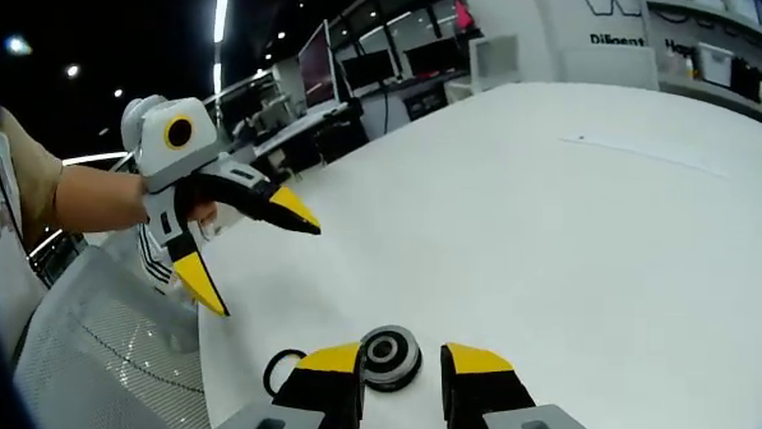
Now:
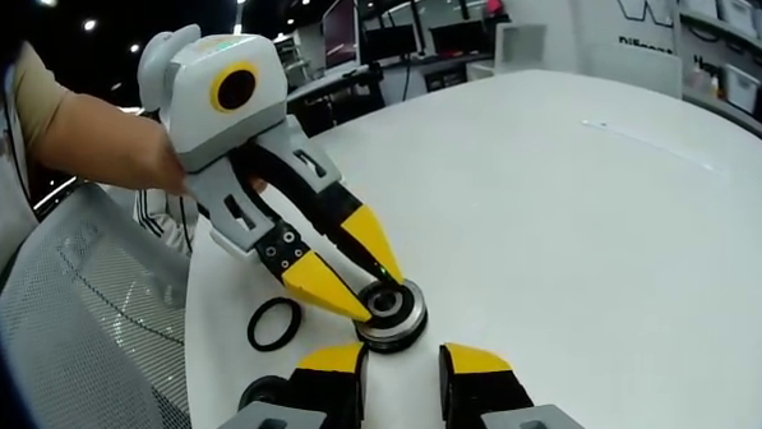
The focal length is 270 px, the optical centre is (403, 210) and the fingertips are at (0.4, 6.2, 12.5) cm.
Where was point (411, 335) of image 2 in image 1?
[407, 375]
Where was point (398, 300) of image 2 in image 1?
[394, 347]
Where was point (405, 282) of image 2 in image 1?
[399, 330]
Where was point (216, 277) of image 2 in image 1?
[228, 331]
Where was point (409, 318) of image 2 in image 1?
[404, 361]
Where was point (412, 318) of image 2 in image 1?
[408, 360]
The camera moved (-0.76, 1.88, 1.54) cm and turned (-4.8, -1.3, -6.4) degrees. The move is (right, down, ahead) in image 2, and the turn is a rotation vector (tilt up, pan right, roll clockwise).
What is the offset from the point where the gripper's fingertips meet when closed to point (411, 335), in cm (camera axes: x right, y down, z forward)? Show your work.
In image 1: (407, 375)
Lens distortion: too large to triangulate
Depth by eye ≈ 12.9 cm
Right of the camera ≈ 0.4 cm
Down from the camera ≈ 6.4 cm
Offset = (right, down, depth) - fingertips = (0.4, 6.4, 12.9) - (0.4, 6.2, 12.5) = (0.0, 0.2, 0.4) cm
Is that point where the fingertips would close? yes
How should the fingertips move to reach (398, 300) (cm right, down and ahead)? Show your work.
In image 1: (394, 347)
Lens distortion: too large to triangulate
Depth by eye ≈ 13.8 cm
Right of the camera ≈ -0.3 cm
Down from the camera ≈ 4.8 cm
Offset = (right, down, depth) - fingertips = (-0.3, 4.8, 13.8) - (0.4, 6.2, 12.5) = (-0.7, -1.4, 1.3) cm
Is that point where the fingertips would close? maybe
